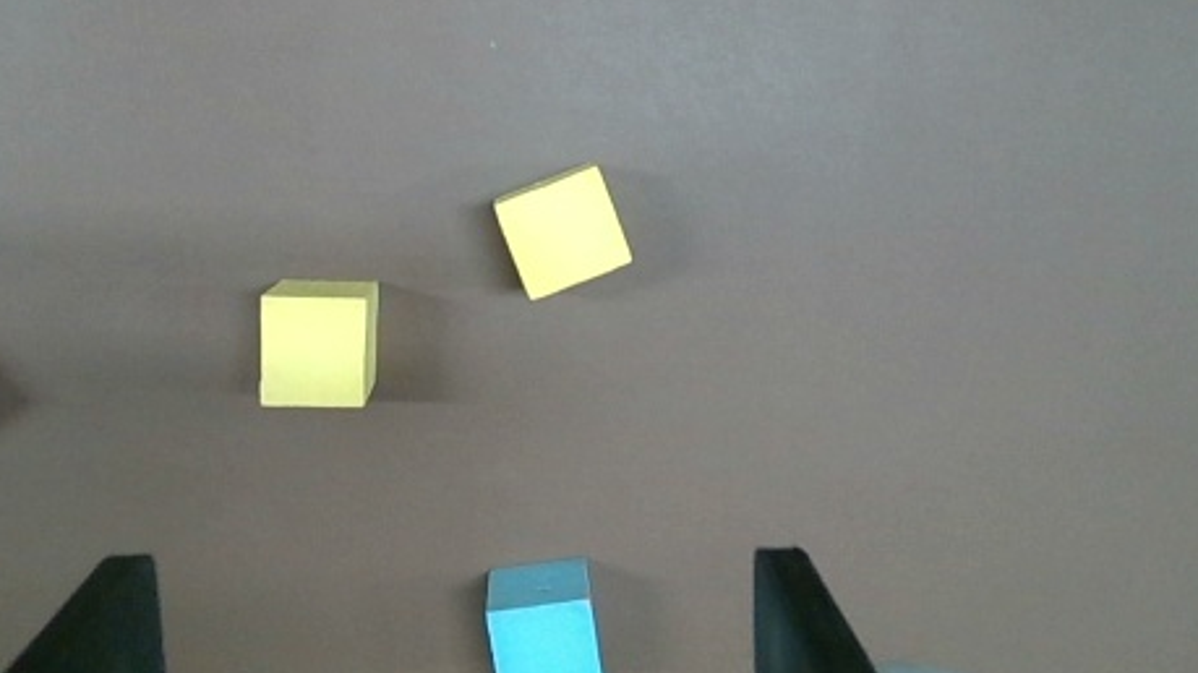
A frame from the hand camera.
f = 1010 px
The yellow cube seen at (562, 230) measures 6.1 centimeters across.
The camera sees the yellow cube seen at (562, 230) at a depth of 56.4 centimeters.
